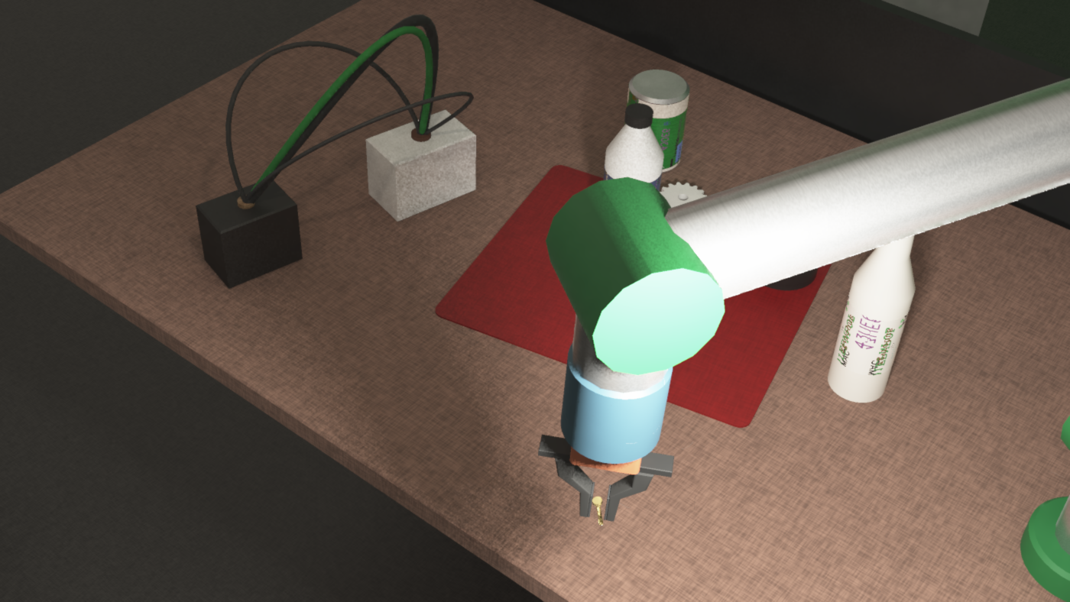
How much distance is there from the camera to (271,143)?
1.682m

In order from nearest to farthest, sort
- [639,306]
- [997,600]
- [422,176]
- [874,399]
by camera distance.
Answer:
[639,306] → [997,600] → [874,399] → [422,176]

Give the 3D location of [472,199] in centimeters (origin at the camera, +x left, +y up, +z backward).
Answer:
(7.5, 12.2, -161.2)

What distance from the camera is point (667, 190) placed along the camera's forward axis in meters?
1.603

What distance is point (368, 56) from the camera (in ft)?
4.530

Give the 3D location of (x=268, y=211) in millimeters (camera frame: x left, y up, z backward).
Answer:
(289, 97, -1450)

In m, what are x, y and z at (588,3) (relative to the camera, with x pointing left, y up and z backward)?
(-0.079, 0.441, -1.980)

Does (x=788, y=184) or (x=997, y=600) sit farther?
(x=997, y=600)

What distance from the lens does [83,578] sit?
2096 mm

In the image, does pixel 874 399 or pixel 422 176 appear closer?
pixel 874 399

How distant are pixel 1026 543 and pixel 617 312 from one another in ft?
2.151

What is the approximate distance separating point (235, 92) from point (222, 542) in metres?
0.983

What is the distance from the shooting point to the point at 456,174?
1.588 m

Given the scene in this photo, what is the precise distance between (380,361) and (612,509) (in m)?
0.511

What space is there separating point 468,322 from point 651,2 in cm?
68.3

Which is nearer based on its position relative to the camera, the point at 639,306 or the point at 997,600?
the point at 639,306

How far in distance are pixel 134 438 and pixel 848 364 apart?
4.606 ft

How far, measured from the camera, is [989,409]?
54.43 inches

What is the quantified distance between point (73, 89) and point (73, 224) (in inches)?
66.77

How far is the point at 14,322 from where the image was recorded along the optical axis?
251.9cm

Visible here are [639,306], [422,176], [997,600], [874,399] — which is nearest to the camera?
[639,306]

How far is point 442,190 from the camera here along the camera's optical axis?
1588 millimetres

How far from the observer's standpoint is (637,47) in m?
1.886
